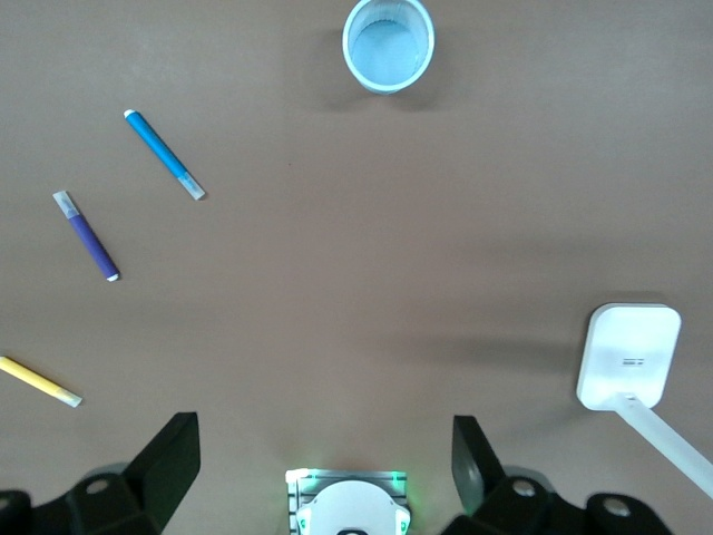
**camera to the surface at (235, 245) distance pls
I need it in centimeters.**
58.4 cm

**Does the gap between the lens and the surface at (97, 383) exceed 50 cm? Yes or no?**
yes

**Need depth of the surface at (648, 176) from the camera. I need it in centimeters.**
54.9 cm

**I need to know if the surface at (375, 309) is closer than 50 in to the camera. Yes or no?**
yes

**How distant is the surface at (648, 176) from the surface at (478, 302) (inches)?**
10.6 in

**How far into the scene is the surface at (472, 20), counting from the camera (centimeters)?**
49.6 cm

